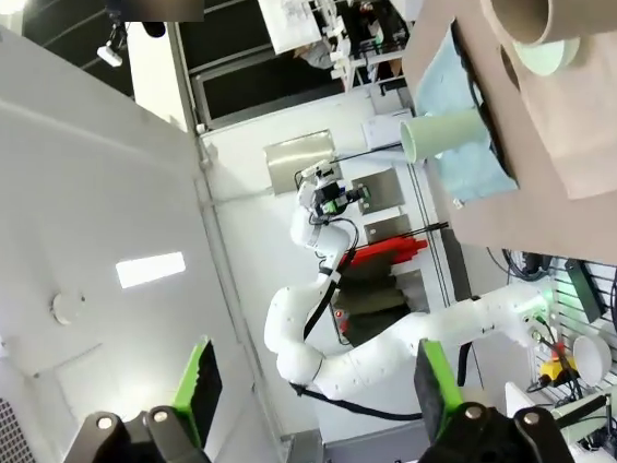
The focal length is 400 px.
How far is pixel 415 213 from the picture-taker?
4.324 meters

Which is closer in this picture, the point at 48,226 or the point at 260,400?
the point at 48,226

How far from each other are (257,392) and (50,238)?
332.5cm

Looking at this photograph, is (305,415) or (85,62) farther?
(305,415)

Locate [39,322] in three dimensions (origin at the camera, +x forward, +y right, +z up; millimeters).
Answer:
(1504, -1245, -414)

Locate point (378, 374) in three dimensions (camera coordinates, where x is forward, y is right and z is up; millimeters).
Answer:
(942, 176, -358)

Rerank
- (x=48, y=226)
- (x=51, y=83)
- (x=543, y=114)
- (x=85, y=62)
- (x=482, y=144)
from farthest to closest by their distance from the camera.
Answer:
(x=85, y=62) → (x=51, y=83) → (x=48, y=226) → (x=482, y=144) → (x=543, y=114)

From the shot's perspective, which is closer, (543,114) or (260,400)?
(543,114)

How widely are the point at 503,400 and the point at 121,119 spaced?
421.9 cm

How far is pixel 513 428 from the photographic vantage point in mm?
84

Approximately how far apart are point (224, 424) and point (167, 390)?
3.234 ft

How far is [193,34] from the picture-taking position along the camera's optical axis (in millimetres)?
4383

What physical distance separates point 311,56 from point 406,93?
1.181 m

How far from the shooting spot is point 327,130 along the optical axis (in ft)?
14.466

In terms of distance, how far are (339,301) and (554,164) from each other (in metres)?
3.730

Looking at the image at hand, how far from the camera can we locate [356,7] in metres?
2.962

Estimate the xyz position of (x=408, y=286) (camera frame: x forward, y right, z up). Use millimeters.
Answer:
(4315, 1126, -615)

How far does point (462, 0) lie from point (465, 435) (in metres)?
0.753

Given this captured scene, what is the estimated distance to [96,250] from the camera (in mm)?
2165

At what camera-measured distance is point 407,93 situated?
415.9cm

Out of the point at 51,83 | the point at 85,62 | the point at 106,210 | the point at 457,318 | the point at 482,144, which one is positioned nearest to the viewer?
the point at 482,144

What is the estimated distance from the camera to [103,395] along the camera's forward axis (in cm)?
179.0

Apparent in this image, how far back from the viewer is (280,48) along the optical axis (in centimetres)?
303.8
